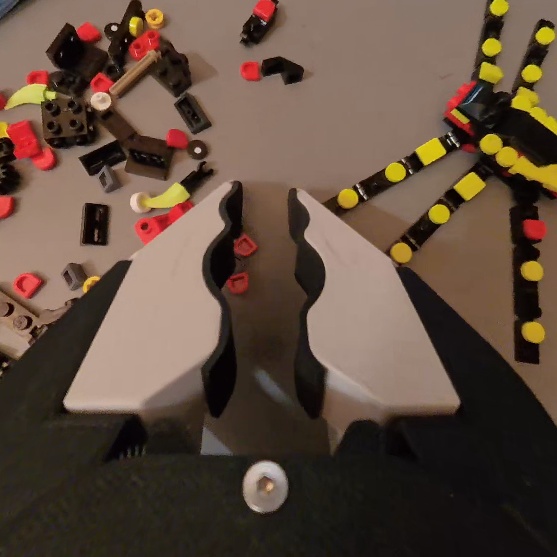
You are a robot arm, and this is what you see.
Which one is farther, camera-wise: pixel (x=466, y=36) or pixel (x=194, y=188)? pixel (x=466, y=36)
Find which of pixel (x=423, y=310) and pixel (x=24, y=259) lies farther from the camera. pixel (x=24, y=259)
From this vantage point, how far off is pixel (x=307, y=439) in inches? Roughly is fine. 6 inches
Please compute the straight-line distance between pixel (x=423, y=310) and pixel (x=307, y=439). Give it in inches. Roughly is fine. 3 inches
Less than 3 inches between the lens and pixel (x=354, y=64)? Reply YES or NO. NO
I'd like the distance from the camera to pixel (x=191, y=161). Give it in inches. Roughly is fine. 6 inches
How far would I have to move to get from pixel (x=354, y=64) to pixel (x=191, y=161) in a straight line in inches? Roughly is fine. 3 inches
